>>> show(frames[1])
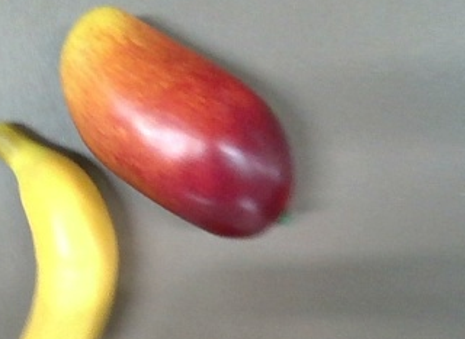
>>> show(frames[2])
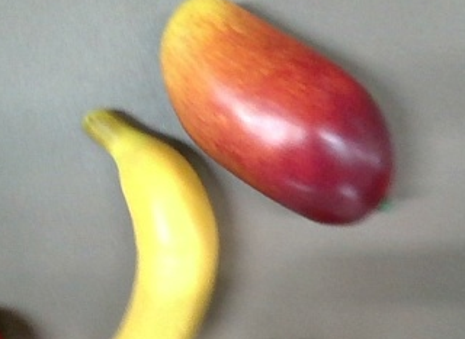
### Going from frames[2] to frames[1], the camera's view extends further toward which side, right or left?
right

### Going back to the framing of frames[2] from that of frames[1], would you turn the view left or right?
left

